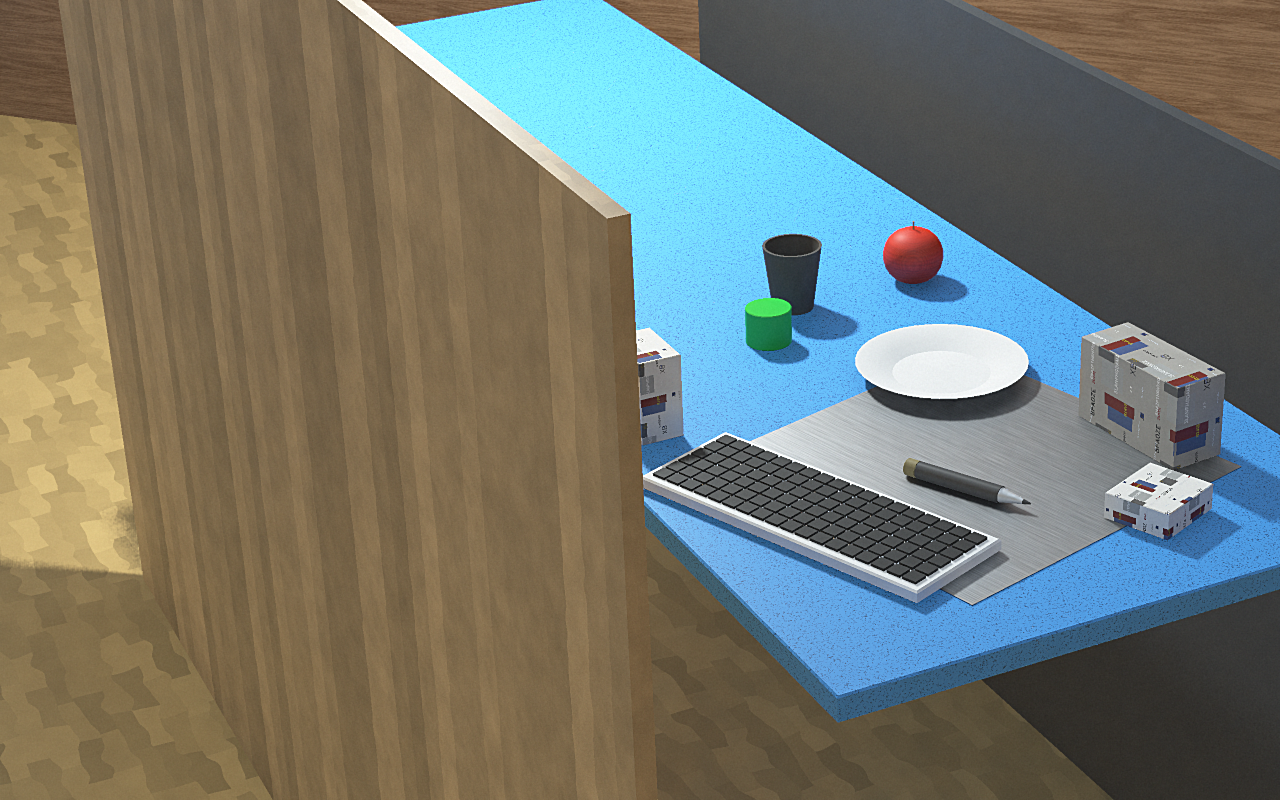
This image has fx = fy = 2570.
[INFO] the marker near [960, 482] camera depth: 8.5 ft
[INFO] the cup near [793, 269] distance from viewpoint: 9.7 ft
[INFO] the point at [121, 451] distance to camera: 15.2 ft
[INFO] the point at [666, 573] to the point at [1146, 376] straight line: 5.4 ft
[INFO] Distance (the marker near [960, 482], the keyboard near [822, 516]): 0.5 ft
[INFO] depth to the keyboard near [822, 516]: 8.3 ft
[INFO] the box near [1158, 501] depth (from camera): 8.2 ft
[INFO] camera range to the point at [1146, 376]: 8.6 ft
